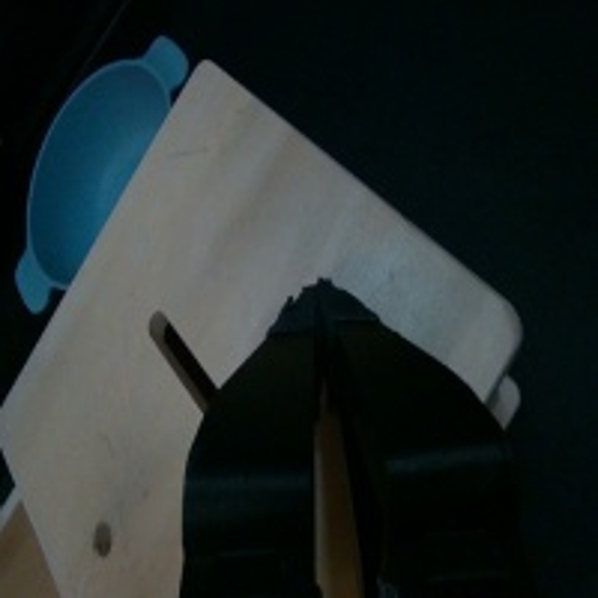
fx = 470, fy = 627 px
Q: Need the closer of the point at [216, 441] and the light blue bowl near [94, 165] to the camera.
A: Closer: the point at [216, 441]
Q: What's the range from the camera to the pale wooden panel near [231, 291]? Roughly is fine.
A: About 0.16 meters.
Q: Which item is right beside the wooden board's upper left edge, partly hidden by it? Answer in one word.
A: Bowl
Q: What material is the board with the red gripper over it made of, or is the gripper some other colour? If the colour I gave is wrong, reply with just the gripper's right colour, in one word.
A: Black
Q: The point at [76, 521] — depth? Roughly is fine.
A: 0.16 meters.
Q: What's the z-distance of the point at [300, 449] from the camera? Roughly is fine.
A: Close to 0.08 meters.
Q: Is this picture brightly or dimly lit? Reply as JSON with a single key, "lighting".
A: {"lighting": "dim"}
